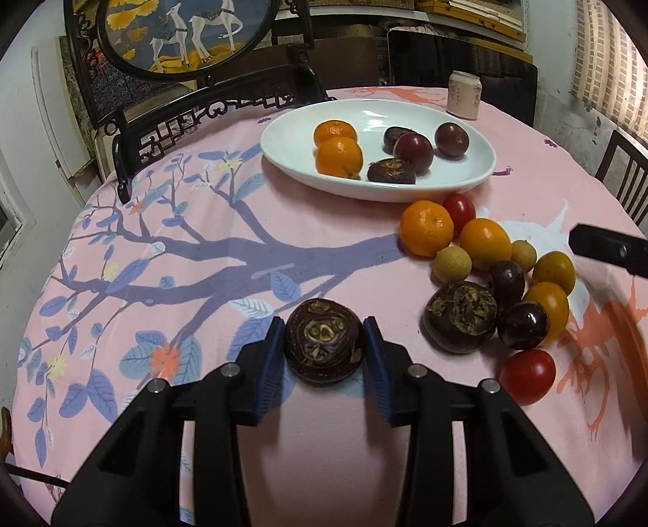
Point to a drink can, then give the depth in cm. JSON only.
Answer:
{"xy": [464, 95], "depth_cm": 32.4}

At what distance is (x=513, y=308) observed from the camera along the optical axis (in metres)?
0.101

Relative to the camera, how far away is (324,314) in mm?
113

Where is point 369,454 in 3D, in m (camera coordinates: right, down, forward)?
(0.021, 0.089, 0.092)

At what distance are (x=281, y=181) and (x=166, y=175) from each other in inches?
7.78

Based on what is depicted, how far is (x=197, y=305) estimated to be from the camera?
15.2cm

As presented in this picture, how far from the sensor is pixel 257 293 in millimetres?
154

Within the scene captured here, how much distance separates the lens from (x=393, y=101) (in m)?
0.308

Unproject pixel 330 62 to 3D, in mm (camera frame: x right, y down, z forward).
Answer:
(30, -868, 839)

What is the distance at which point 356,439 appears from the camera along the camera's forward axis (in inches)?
3.83

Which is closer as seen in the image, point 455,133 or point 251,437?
point 251,437

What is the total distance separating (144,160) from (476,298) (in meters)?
0.471

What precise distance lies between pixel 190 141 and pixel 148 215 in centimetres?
19.9

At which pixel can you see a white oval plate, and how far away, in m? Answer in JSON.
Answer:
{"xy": [281, 139], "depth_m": 0.258}

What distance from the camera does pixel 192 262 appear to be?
0.178 metres

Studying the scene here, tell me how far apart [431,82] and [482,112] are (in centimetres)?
191.1

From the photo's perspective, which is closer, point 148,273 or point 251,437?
point 251,437

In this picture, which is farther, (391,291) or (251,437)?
(391,291)

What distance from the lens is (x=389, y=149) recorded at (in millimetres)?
249

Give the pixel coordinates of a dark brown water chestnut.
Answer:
(322, 340)
